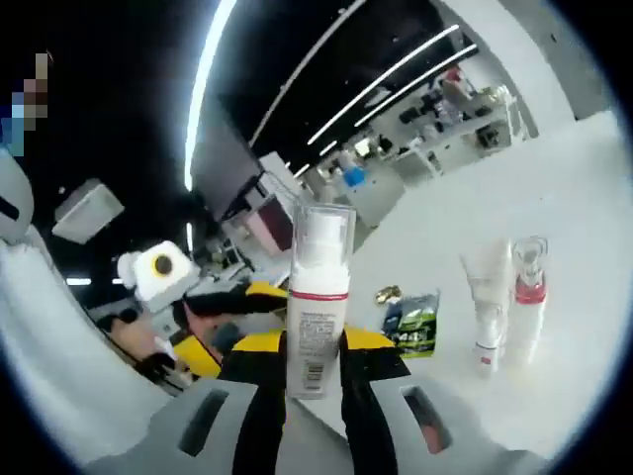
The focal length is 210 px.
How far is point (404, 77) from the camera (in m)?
3.756
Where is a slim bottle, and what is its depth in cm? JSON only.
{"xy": [323, 227], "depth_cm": 8.8}
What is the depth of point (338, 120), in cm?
507.4
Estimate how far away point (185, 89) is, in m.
1.518
